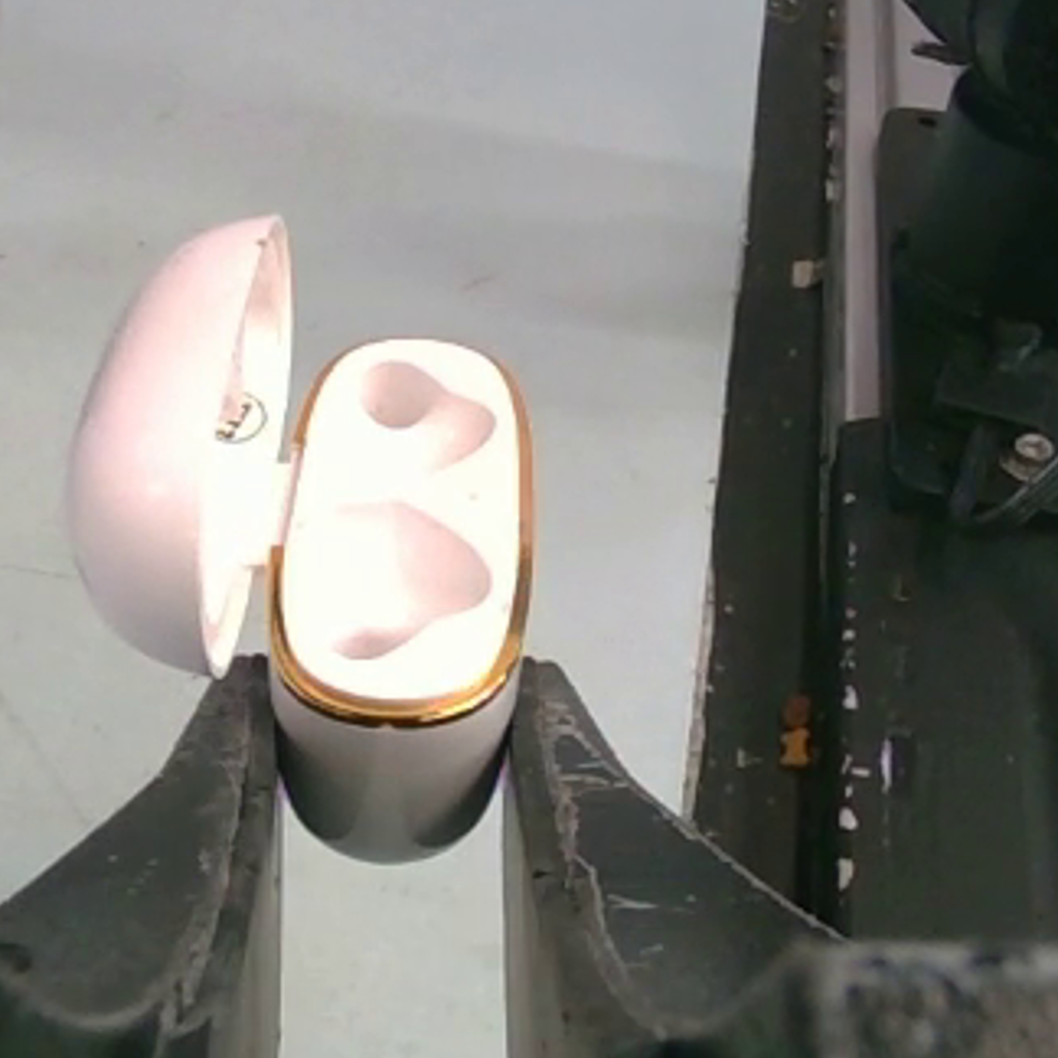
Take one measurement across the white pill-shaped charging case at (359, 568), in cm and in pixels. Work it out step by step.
True span ~ 4.2 cm
Edges: (93, 392), (518, 673)
Span in pixels = sqrt((518 - 93)**2 + (673 - 392)**2) = 509 px
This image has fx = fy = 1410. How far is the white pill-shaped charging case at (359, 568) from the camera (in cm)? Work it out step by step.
Depth = focal length * true span / span in pixels = 1410 * 4.2 / 509 = 11.6 cm
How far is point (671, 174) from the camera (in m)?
0.48
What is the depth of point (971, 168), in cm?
38.2
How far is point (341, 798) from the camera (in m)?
0.12
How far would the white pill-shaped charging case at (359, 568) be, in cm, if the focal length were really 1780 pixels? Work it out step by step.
Depth = focal length * true span / span in pixels = 1780 * 4.2 / 509 = 14.7 cm
